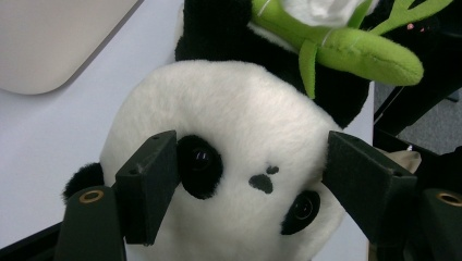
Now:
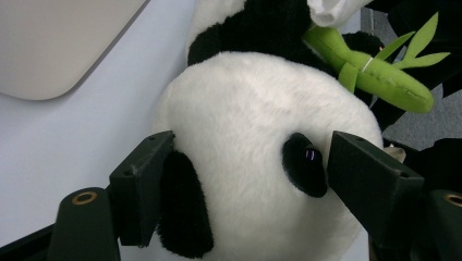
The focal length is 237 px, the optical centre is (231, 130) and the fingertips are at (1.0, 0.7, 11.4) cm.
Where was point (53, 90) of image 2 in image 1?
[47, 84]
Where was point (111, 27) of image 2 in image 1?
[106, 21]
